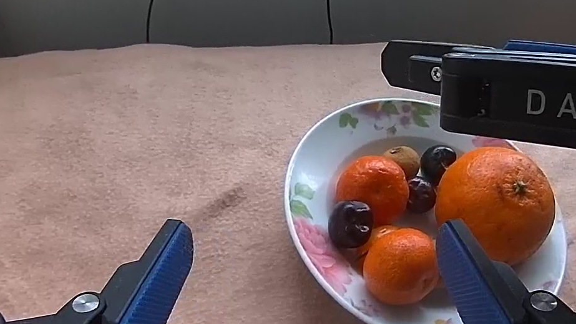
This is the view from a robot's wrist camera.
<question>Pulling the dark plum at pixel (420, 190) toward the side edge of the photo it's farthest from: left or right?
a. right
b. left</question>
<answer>b</answer>
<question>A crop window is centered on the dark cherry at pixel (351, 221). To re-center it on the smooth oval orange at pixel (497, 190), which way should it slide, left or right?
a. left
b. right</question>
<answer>b</answer>
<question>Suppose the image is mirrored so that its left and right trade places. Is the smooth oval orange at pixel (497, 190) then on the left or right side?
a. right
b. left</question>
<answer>b</answer>
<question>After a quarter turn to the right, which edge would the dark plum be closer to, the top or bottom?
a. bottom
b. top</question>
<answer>a</answer>
